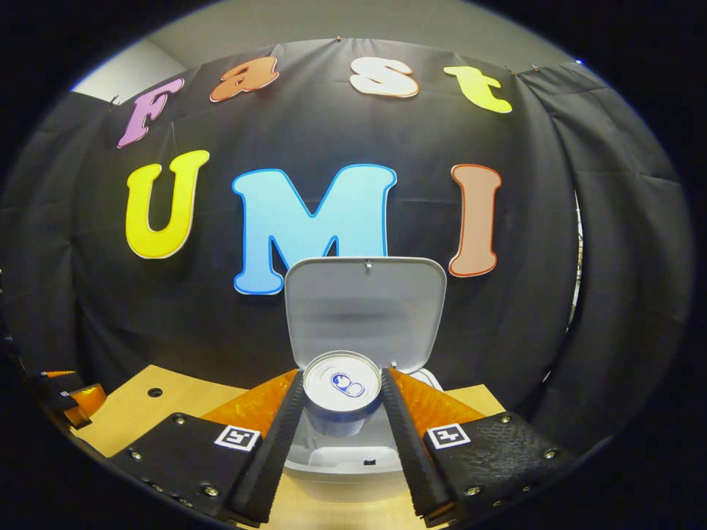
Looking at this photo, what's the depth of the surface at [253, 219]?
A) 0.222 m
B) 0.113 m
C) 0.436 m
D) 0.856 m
C) 0.436 m
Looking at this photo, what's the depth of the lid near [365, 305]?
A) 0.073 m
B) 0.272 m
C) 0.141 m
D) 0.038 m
B) 0.272 m
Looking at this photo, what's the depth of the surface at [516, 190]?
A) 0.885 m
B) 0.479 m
B) 0.479 m
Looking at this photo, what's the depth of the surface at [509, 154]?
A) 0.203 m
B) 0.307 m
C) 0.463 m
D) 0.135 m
C) 0.463 m
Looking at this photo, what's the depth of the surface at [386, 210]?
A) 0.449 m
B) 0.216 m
A) 0.449 m
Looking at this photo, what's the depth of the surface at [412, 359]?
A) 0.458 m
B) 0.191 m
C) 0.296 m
C) 0.296 m
